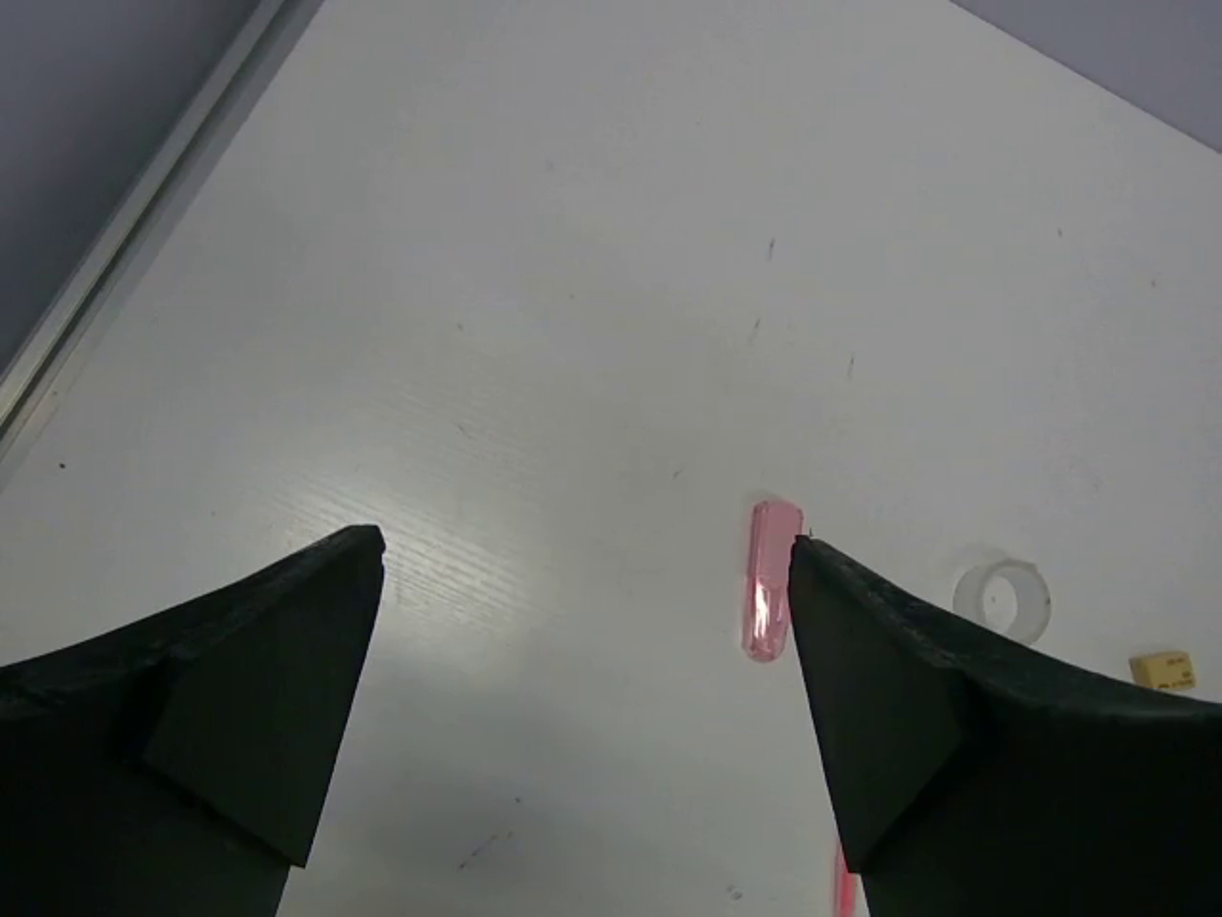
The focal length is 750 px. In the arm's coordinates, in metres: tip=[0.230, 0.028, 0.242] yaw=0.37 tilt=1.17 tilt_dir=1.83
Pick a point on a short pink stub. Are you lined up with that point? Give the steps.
Short pink stub: at (774, 520)
Going straight down, the gripper lands at: (482, 621)
Error right in the image ≈ 0.151 m
Error up in the image ≈ 0.056 m
Image right, in the arm's axes = (cos(yaw), sin(yaw)) = (cos(0.37), sin(0.37)) = (0.932, 0.362)
Image up, in the arm's axes = (-sin(yaw), cos(yaw)) = (-0.362, 0.932)
Move = error right × image right + error up × image up = 0.151 × (0.932, 0.362) + 0.056 × (-0.362, 0.932) = (0.120, 0.107) m
New position = tip + move = (0.230, 0.028) + (0.120, 0.107) = (0.350, 0.135) m
Length of the move = √(0.120² + 0.107²) = 0.161 m
Lined up (within 0.02 m)? 0.161 ≥ 0.02, so no
